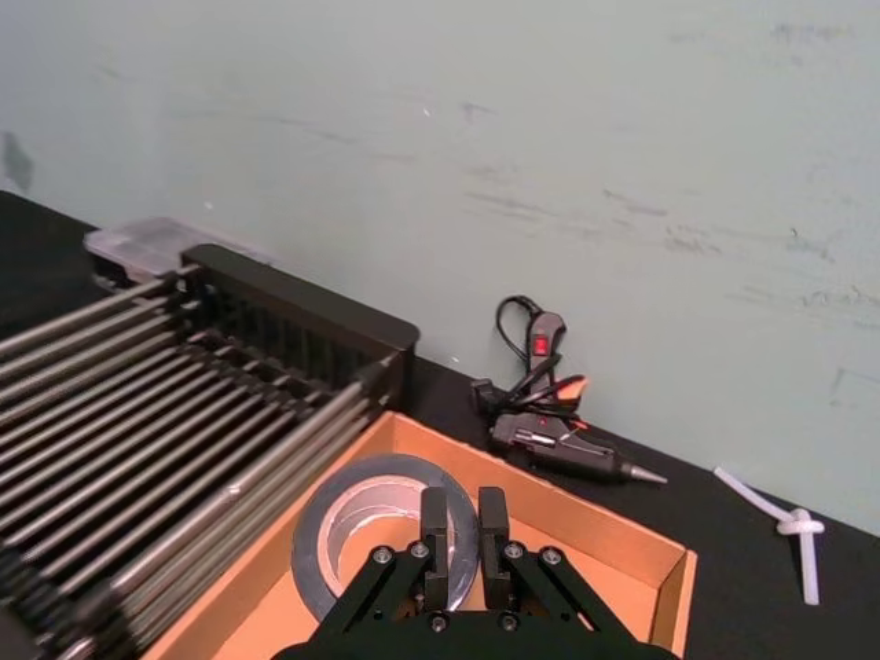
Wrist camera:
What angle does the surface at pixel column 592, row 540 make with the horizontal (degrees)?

86°

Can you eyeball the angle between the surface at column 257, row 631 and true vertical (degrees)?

89°

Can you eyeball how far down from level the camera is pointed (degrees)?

33°

